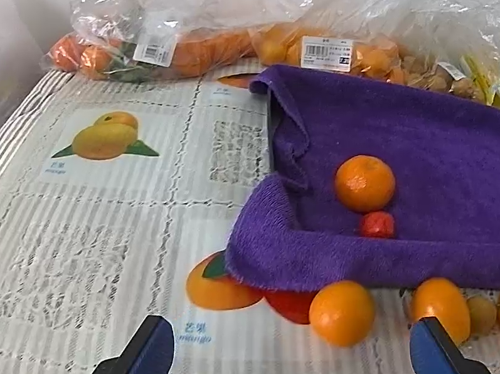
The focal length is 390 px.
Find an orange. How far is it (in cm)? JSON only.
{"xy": [362, 183], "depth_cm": 24.9}
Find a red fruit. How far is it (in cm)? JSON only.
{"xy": [377, 225], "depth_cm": 23.2}
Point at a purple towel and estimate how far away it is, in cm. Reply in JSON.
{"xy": [467, 163], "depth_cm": 34.1}
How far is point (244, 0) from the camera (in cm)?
27.9
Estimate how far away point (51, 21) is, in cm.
41.8
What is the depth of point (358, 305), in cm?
19.0
